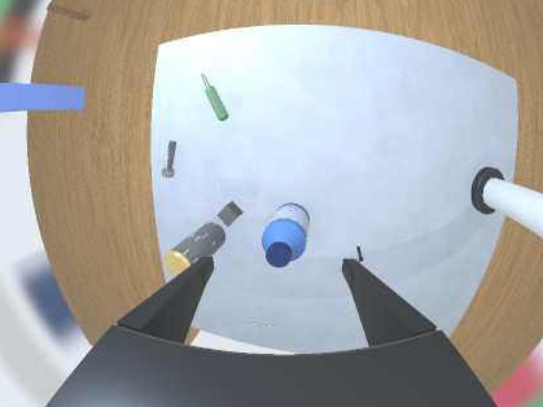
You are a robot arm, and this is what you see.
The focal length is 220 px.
Q: Work out how far the bolt @ [170, 161] is from the camera's viewpoint.
A: Approximately 38.4 centimetres.
Q: Work out how far the can @ [195, 248] is from the camera's viewpoint.
A: Approximately 32.0 centimetres.
Q: Work out how far the bottle @ [285, 235] is from the camera's viewpoint.
A: Approximately 27.3 centimetres.
